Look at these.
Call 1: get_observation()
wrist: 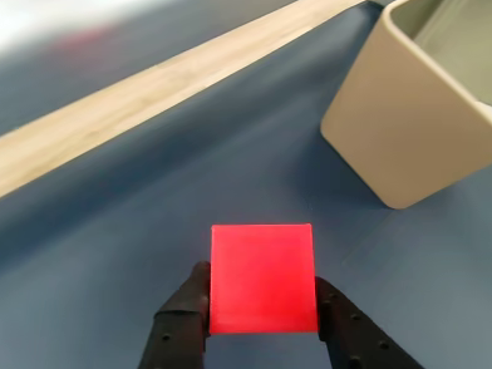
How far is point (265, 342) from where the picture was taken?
23.4 centimetres
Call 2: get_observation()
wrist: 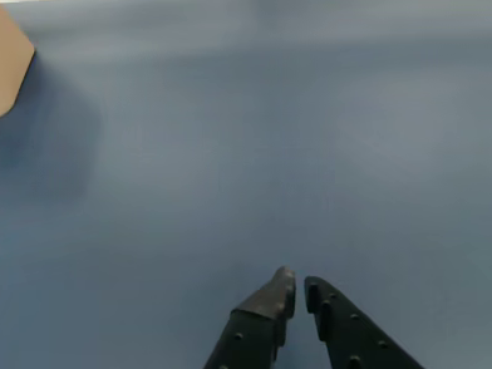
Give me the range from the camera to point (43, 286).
17.8 centimetres
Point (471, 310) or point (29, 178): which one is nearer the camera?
point (471, 310)
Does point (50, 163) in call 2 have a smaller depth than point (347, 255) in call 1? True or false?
true
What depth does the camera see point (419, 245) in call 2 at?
17.1 centimetres
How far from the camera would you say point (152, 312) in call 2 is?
16.9 centimetres
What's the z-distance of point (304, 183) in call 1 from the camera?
28.3 centimetres
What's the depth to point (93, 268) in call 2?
18.0 centimetres
